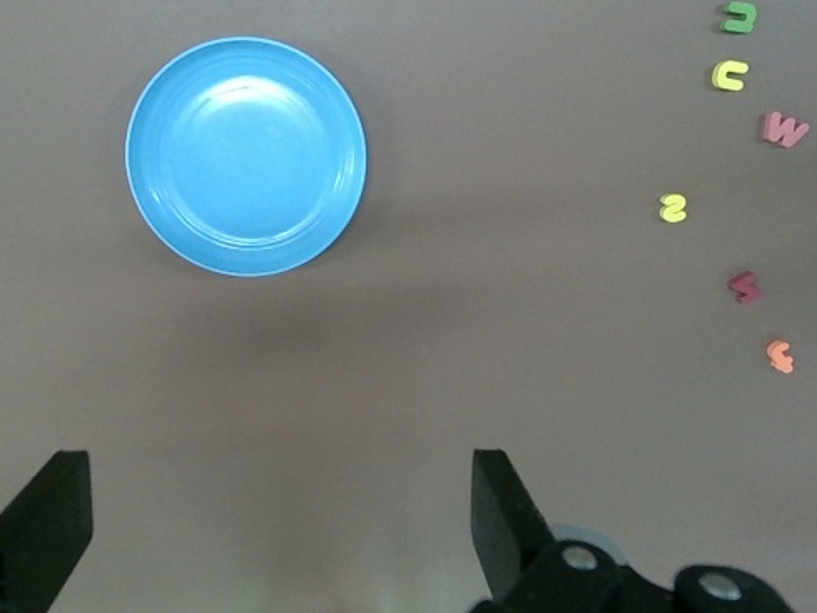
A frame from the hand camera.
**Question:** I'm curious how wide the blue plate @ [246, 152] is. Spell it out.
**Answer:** Twenty centimetres

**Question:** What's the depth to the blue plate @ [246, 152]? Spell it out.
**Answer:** Fifty-five centimetres

